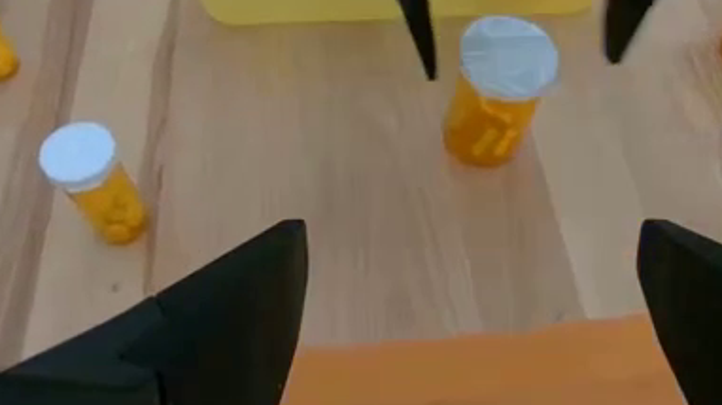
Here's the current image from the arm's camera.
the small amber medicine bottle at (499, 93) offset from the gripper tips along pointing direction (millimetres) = 151
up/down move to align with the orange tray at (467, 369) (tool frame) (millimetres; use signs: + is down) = 122
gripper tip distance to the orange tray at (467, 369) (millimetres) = 163
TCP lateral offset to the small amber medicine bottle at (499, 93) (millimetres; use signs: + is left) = -25
